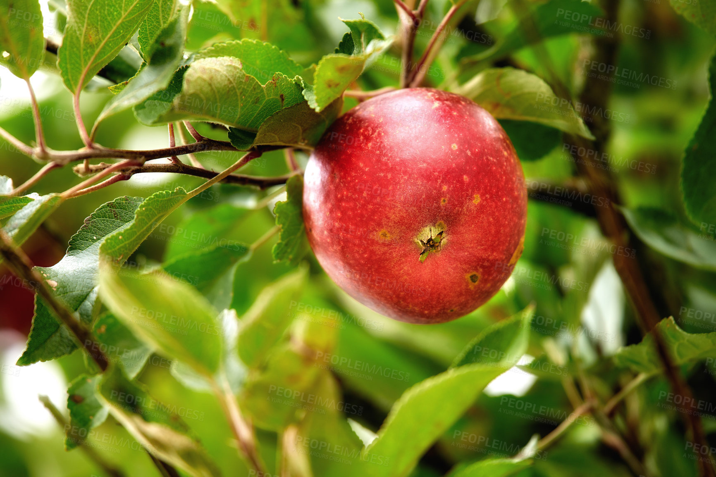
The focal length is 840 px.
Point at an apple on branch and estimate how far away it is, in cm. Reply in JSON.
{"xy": [415, 204], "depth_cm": 25.9}
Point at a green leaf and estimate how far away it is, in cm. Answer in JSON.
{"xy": [227, 95], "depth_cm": 24.6}
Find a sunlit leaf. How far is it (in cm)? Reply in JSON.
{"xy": [76, 280], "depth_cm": 26.5}
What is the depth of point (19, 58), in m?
0.268
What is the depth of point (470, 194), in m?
0.261
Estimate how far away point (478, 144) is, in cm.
26.5
